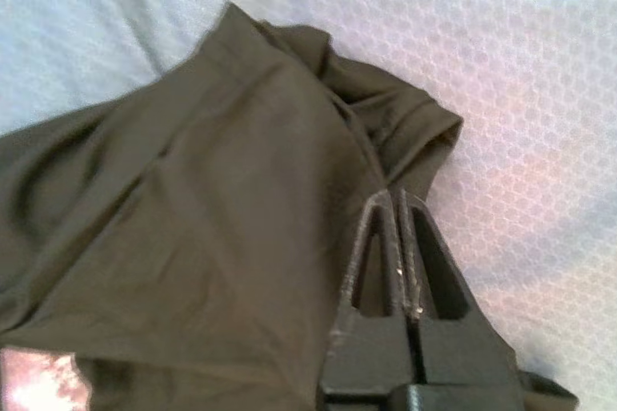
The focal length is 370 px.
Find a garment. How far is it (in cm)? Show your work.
Location: (180, 194)
Edge pixels: (93, 388), (285, 27)
Size in the image = √((285 − 93)² + (388 − 27)²) = 409 px
True size ≈ 20.1 cm
Depth = focal length × true size / size in the image = 370 × 20.1 / 409 = 18.2 cm
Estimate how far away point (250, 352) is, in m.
0.176
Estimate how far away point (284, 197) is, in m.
0.165
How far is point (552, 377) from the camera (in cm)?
19.6
